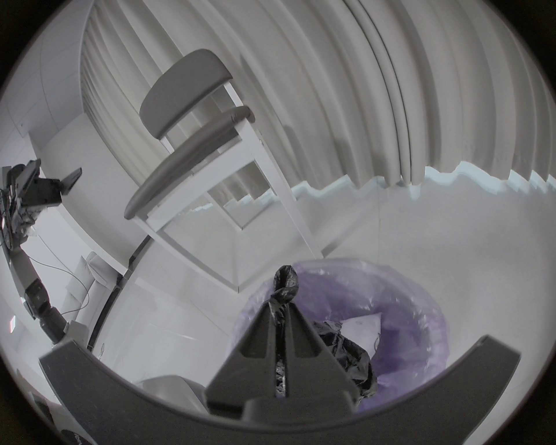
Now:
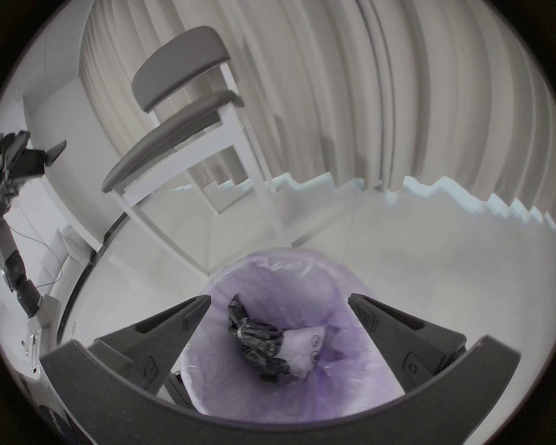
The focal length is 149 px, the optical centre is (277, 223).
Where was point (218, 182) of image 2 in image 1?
[237, 199]
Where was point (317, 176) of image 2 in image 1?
[335, 180]
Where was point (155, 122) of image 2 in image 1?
[169, 148]
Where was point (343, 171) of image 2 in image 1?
[362, 171]
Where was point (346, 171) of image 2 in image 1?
[365, 171]
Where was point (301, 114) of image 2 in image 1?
[311, 120]
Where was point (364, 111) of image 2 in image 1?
[373, 108]
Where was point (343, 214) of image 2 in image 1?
[368, 215]
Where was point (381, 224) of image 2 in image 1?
[409, 220]
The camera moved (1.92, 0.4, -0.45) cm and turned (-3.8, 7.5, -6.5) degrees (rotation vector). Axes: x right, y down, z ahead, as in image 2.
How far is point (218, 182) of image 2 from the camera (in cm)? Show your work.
Same point in image 1: (237, 199)
Lens distortion: small
Without the rotation = (237, 199) rotated by (3.8, -7.5, 6.5) degrees = (218, 182)
Disparity in x = 218 − 218 = 0 px, too small to triangulate
Estimated depth ≈ 99.1 cm
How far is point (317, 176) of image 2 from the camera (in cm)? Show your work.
Same point in image 1: (335, 180)
Lens distortion: small
Without the rotation = (335, 180) rotated by (3.8, -7.5, 6.5) degrees = (319, 177)
Disparity in x = 319 − 317 = 2 px, too small to triangulate
Estimated depth ≈ 67.3 cm
